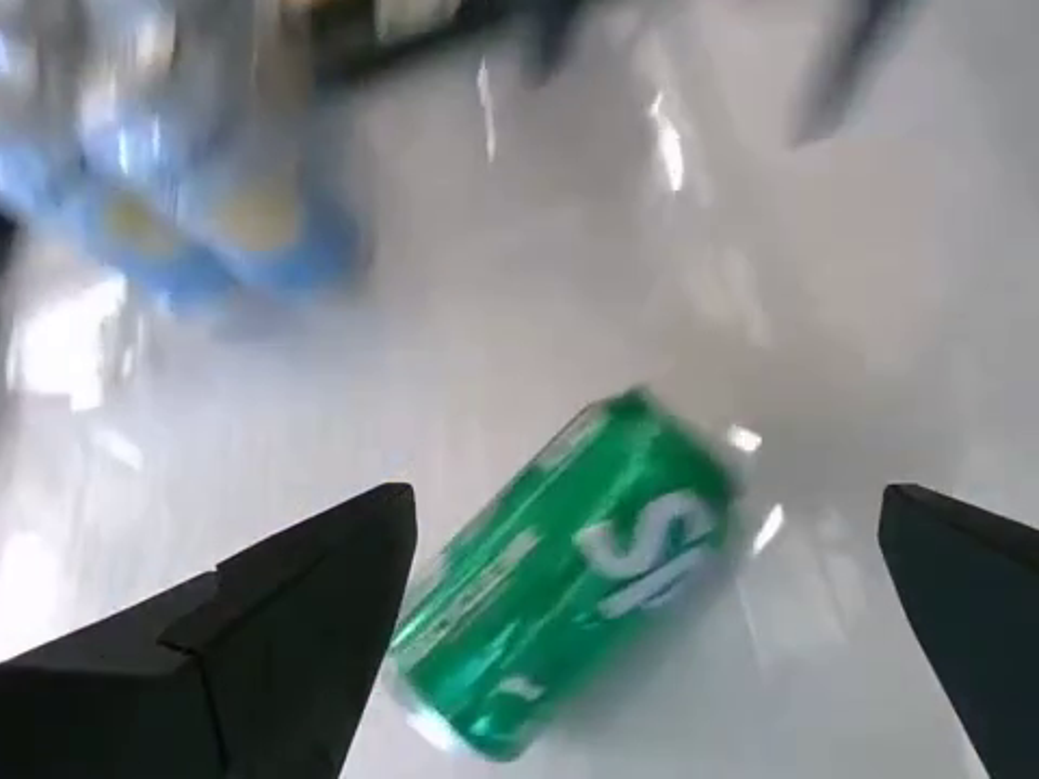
**If the blue-and-silver soda can @ (14, 150) and the green can @ (596, 539) are sorted by x with reverse=False, which ends up last, the blue-and-silver soda can @ (14, 150) or the green can @ (596, 539)?
A. the green can B. the blue-and-silver soda can**
A. the green can

**For someone opposite the camera, to bring the green can @ (596, 539) closer to the blue-and-silver soda can @ (14, 150), should I say move it to your right or left?
A. left B. right**
B. right

